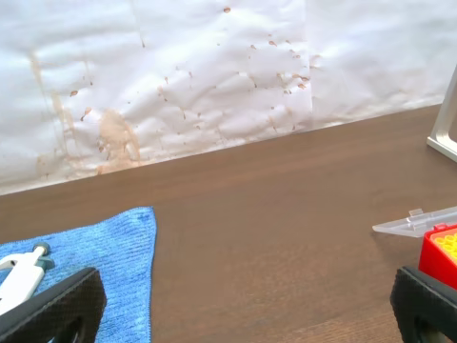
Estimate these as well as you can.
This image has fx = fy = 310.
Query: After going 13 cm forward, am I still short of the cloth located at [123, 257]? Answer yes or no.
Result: yes
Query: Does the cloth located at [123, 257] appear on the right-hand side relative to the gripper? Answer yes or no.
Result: no
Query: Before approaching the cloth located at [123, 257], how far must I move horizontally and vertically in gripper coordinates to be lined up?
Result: left by 15.6 cm, down by 18.4 cm
